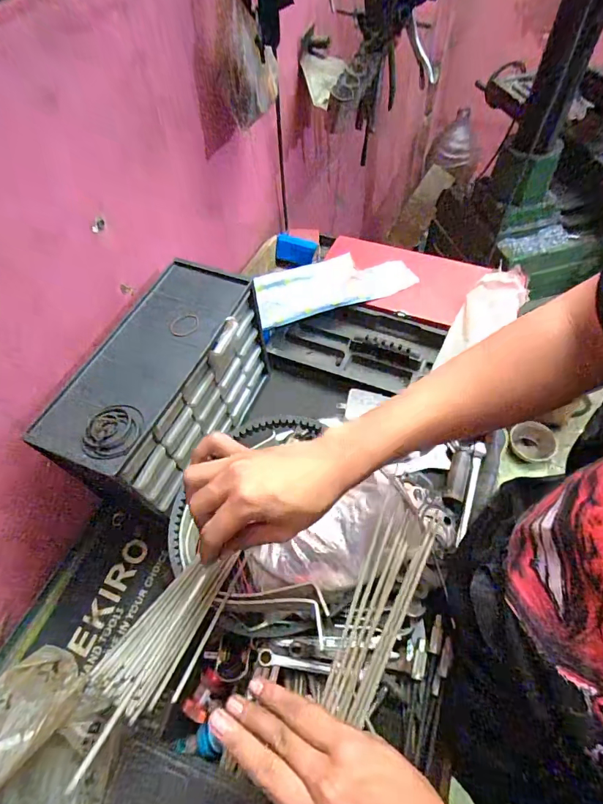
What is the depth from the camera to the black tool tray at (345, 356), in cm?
72.9
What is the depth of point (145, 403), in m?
0.493
